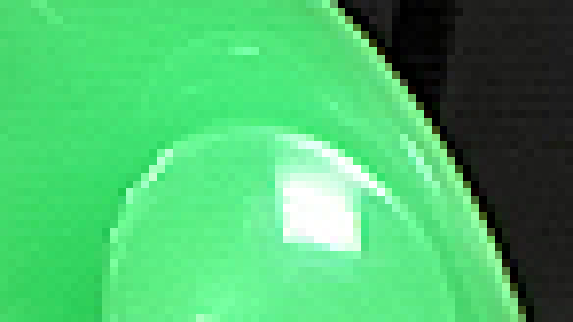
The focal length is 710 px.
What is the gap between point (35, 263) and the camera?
199 millimetres

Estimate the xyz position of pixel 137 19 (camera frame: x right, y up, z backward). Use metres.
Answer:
(-0.033, 0.032, -0.169)

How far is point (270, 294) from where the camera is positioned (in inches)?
6.66

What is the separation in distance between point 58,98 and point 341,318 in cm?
8.9

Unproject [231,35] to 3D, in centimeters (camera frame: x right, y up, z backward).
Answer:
(-1.1, 2.7, -15.7)

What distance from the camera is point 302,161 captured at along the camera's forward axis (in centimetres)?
16.6

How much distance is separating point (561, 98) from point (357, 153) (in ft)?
0.846

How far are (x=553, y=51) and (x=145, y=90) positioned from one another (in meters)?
0.274

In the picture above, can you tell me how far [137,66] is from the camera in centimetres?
17.8

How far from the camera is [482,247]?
10.4cm

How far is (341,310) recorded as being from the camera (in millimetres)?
161

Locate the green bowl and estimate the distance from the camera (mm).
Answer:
(137,231), 193 mm

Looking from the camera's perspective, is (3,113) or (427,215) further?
(3,113)

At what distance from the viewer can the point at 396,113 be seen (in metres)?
0.114

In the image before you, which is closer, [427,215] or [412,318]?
[427,215]

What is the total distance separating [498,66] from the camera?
39.2cm

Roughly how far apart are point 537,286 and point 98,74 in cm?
25.8

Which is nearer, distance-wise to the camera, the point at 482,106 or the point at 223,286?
the point at 223,286
